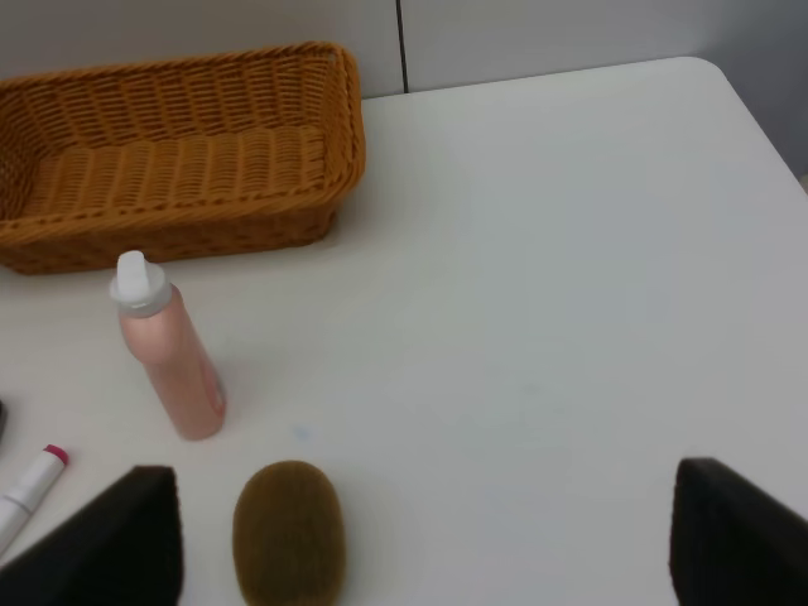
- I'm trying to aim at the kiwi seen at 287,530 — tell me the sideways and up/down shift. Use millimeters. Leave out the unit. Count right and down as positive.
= [-59, +164]
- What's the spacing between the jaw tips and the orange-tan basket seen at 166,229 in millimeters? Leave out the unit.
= 413
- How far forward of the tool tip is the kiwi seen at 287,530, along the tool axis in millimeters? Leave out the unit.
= 199
